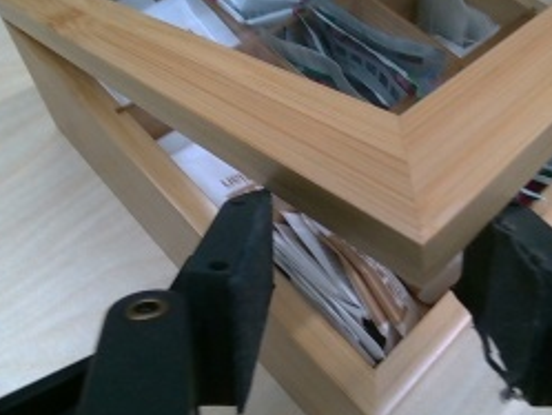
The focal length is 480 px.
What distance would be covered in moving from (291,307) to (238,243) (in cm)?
7.8

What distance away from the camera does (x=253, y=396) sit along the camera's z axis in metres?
0.213

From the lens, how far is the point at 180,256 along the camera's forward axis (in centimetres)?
21.8

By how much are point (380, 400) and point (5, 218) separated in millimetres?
207

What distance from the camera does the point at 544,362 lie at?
0.071m

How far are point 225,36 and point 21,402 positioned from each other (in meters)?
0.197

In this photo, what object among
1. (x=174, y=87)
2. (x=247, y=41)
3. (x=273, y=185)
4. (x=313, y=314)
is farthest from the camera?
(x=247, y=41)

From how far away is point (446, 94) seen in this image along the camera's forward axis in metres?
0.091

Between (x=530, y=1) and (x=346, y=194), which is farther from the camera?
(x=530, y=1)

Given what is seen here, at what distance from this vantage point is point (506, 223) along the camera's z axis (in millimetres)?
82

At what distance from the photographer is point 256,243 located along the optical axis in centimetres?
8.6

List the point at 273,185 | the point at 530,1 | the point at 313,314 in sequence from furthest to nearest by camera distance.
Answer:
the point at 530,1 > the point at 313,314 > the point at 273,185

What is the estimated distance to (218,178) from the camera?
0.673 ft

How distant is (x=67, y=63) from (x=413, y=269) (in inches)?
7.27

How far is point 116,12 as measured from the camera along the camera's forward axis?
0.608 ft

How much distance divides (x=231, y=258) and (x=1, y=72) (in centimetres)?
29.3

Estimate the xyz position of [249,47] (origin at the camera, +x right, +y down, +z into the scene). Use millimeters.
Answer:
(-12, -73, 223)

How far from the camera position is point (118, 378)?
57 mm

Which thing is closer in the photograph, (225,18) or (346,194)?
(346,194)

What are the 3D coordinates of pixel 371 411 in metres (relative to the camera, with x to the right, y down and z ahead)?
(0.028, 0.061, 0.141)

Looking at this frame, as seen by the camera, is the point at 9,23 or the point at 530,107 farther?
the point at 9,23

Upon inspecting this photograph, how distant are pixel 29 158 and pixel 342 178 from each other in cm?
23.9

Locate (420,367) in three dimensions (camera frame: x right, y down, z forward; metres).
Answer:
(0.046, 0.051, 0.148)
